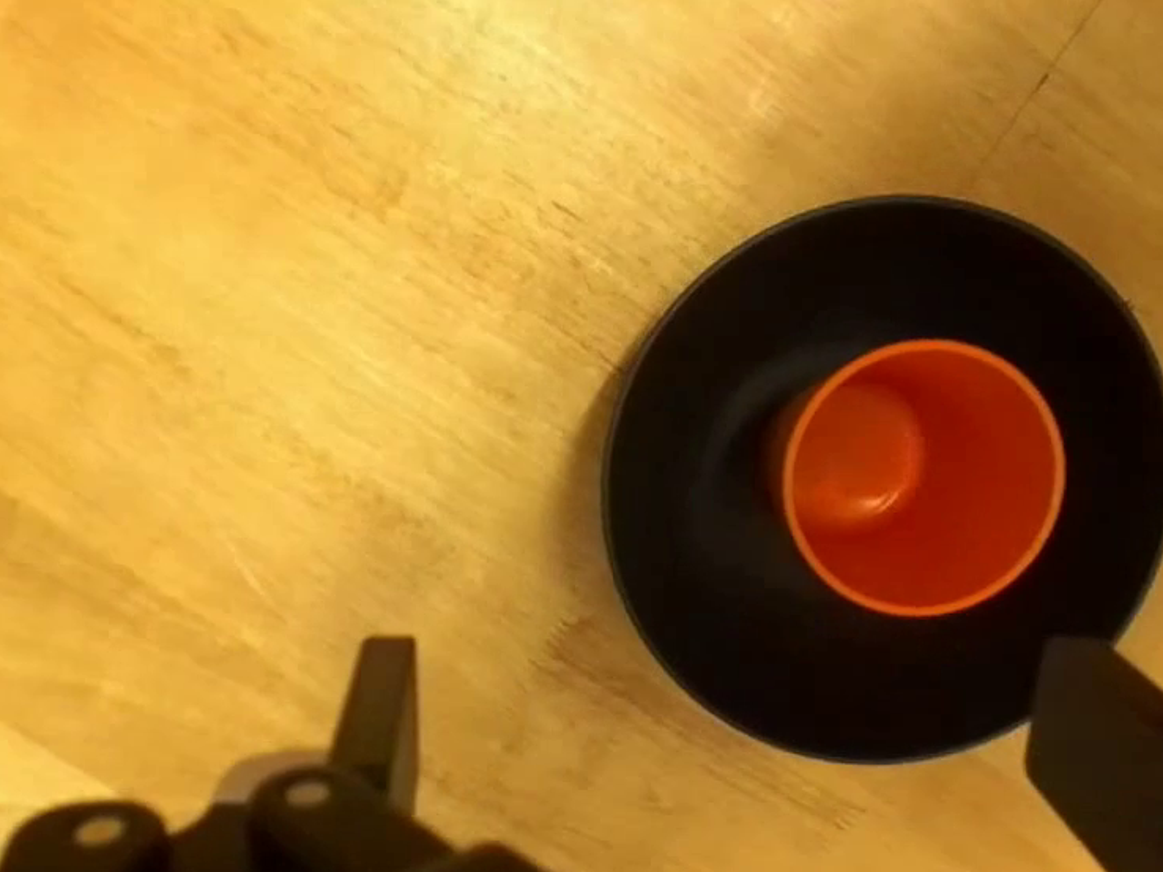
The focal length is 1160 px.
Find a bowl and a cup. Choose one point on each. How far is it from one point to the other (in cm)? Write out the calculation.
Bowl: pixel (717, 614), depth ≈ 39.5 cm
Cup: pixel (924, 478), depth ≈ 39.8 cm
Difference across the image ≈ 8.5 cm
Depth difference = 39.8 − 39.5 = 0.3 cm
Total distance = √(difference across the image² + depth difference²) = √(8.5² + 0.3²) = 8.5 cm
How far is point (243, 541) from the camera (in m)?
0.416
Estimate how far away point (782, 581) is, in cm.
41.1
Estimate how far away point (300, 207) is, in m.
0.394
